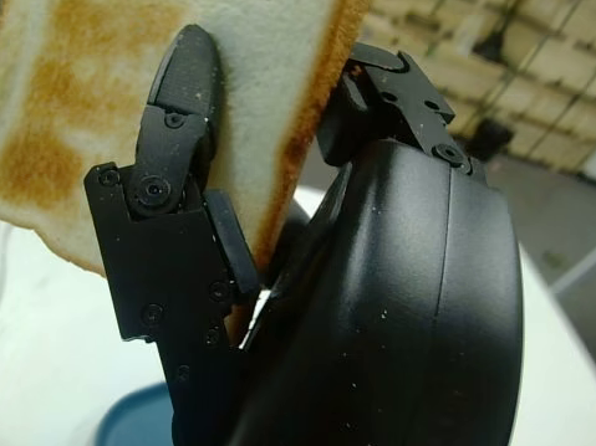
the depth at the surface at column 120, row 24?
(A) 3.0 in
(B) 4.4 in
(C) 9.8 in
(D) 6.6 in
B
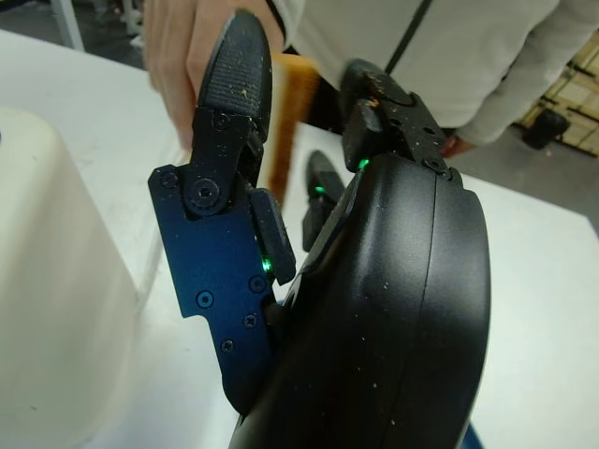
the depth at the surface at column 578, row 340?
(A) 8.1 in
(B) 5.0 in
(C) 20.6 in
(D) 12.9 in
D
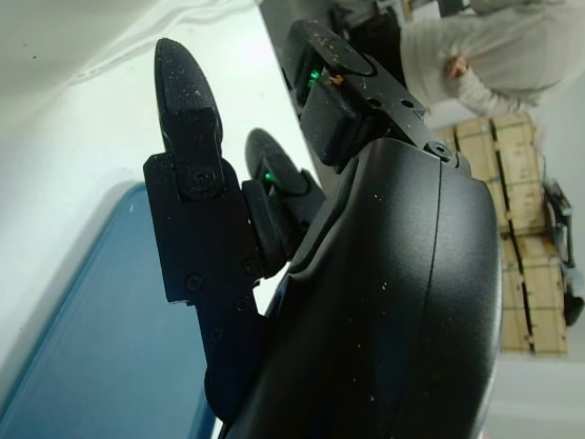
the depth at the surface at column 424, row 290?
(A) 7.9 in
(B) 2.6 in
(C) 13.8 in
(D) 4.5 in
B
